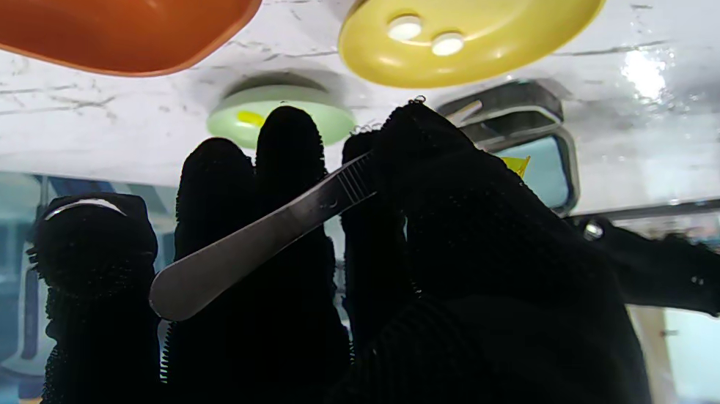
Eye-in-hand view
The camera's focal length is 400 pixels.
point column 634, row 195-point column 59, row 128 closer to camera:
Point column 59, row 128
point column 551, row 206 distance from lens:
30.8 centimetres
camera range to point column 15, row 17:
11.6 centimetres
measured depth of point column 699, row 164:
50.1 centimetres
depth reading for point column 546, row 154:
31.1 centimetres
depth of point column 622, row 239:
44.8 centimetres
